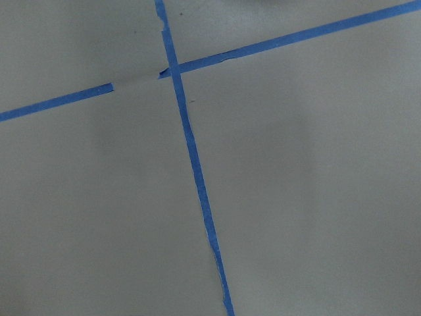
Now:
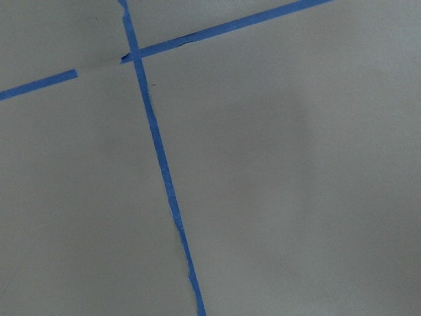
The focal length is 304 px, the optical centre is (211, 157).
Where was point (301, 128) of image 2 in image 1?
[344, 149]
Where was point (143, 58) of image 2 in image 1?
[182, 74]
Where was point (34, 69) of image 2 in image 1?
[69, 82]
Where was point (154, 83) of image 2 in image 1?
[192, 100]
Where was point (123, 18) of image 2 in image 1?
[162, 32]
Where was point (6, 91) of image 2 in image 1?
[39, 104]
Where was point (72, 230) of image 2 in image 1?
[102, 248]
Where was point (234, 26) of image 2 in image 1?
[277, 44]
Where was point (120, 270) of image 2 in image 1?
[151, 291]
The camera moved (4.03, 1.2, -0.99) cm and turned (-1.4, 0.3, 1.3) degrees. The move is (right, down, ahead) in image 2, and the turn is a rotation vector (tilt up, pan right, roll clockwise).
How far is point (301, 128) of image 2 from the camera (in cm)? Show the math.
In image 1: (344, 149)
Lens distortion: small
Corrected for the turn = (344, 149) rotated by (1.4, -0.3, -1.3) degrees = (342, 139)
Parallax in x = 342 − 301 = 41 px
Pixels from centre = 342 − 211 = 131 px
Depth = (focal length × move right − pixels from centre × move ahead) ÷ parallax = (304 × 4.03 − 131 × (-0.99)) ÷ 41 = (1225.12 − (-129.69)) ÷ 41 = 1354.81 ÷ 41 = 33.0 cm
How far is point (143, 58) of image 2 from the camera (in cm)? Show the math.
In image 1: (182, 74)
Lens distortion: small
Corrected for the turn = (182, 74) rotated by (1.4, -0.3, -1.3) degrees = (178, 67)
Parallax in x = 178 − 143 = 35 px
Pixels from centre = 178 − 211 = -33 px
Depth = (focal length × move right − pixels from centre × move ahead) ÷ parallax = (304 × 4.03 − (-33) × (-0.99)) ÷ 35 = (1225.12 − 32.67) ÷ 35 = 1192.45 ÷ 35 = 34.1 cm
